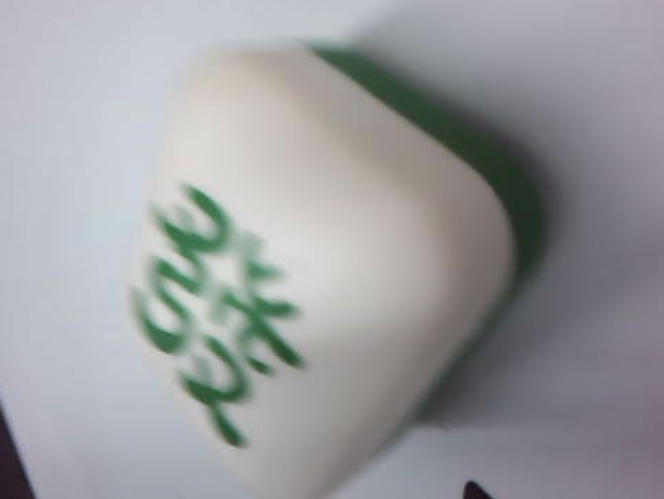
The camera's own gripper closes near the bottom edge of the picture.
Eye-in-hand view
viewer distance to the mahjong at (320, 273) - 4.7 inches
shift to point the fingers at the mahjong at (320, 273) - right: 0.7 inches and up: 0.6 inches
